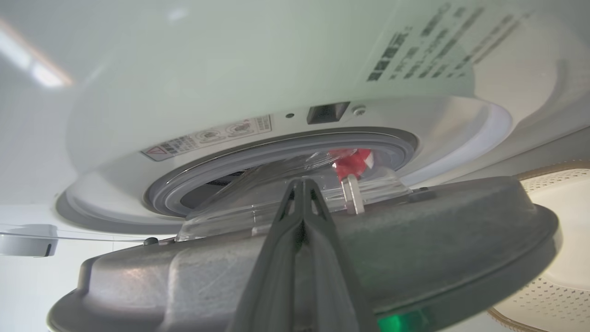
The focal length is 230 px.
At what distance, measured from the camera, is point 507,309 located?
1.317 feet

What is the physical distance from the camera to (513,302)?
40.0cm

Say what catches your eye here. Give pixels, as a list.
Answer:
- ajar door (437,230)
